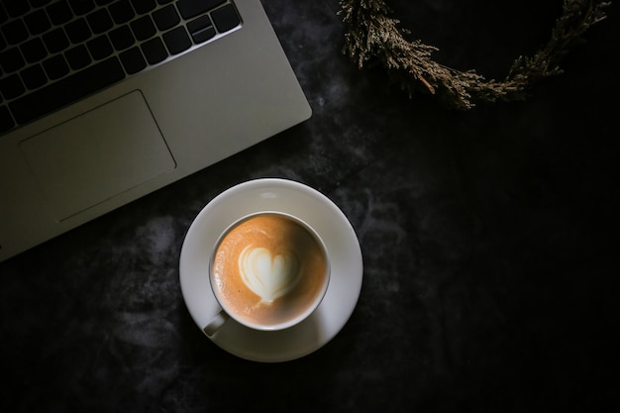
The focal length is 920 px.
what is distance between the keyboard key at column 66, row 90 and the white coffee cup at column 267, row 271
Around 207 mm.

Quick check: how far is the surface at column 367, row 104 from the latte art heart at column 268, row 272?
Around 175 mm.

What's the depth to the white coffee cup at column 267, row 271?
Around 722 mm.

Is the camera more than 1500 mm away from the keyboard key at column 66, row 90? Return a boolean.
False

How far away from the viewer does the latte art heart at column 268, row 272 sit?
Around 723 mm.

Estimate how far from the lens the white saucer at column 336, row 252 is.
Around 751 mm.

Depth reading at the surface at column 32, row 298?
Around 771 mm.

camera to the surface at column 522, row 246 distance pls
Around 798 mm.

